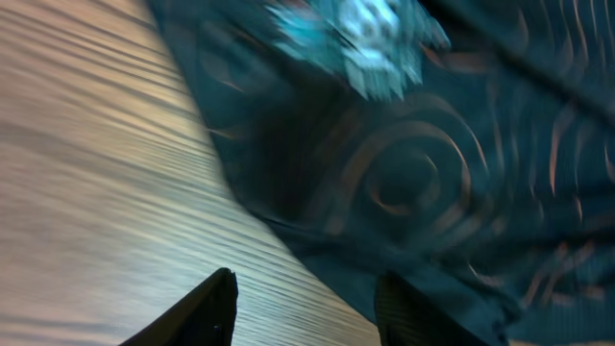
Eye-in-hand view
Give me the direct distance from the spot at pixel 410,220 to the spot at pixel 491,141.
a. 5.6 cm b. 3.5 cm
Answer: a.
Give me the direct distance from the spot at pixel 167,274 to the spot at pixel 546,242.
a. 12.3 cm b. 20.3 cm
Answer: b.
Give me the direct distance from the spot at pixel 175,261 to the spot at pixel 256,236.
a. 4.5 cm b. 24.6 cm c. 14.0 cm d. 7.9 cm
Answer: a.
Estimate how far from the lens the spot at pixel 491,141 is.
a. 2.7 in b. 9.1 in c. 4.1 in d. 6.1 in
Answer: d.
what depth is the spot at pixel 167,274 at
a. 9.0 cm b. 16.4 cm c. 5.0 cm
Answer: b.
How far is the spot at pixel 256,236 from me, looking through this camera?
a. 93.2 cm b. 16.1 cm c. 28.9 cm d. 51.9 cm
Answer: b.
